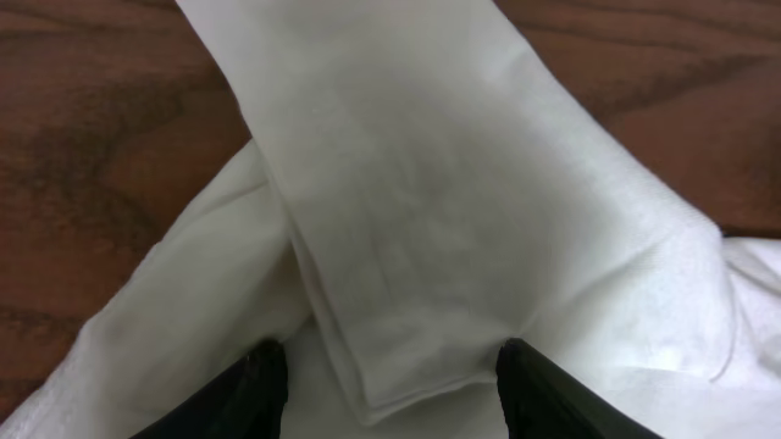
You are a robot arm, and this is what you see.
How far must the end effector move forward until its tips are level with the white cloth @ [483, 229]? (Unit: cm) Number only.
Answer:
2.0
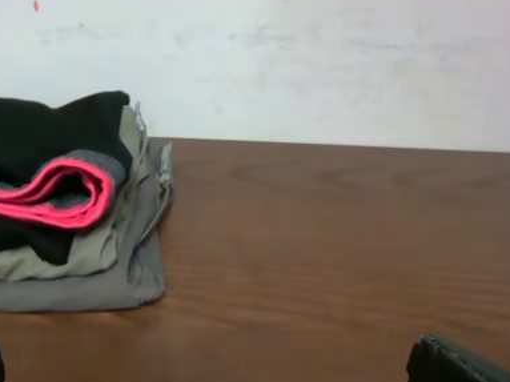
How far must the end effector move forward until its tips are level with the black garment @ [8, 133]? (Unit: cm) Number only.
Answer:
31.6
